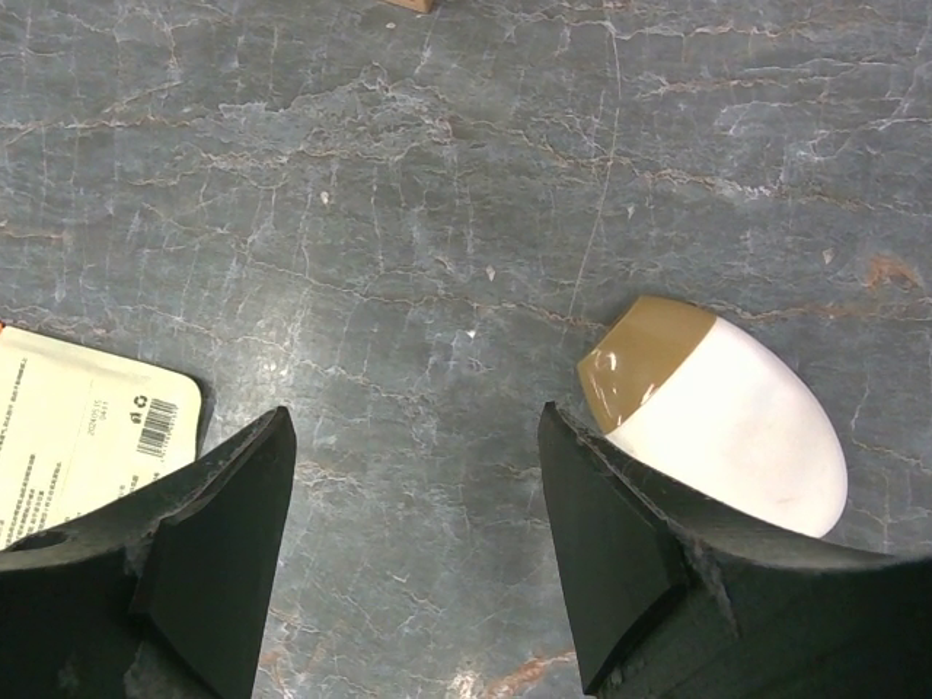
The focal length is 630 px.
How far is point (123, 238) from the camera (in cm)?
26.1
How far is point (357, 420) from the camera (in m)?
0.245
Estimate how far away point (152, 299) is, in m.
0.258
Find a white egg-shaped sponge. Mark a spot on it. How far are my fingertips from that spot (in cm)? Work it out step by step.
Where the fingertips would meet: at (415, 422), depth ≈ 15.0 cm
White egg-shaped sponge: at (733, 424), depth ≈ 20.7 cm
Forward = object depth − fingertip depth = 20.7 − 15.0 = 5.7 cm
Right of the fingertips ≈ 10.4 cm
Down from the fingertips ≈ 0.7 cm
Distance = √(forward² + right² + down²) = √(5.7² + 10.4² + 0.7²) = 11.9 cm
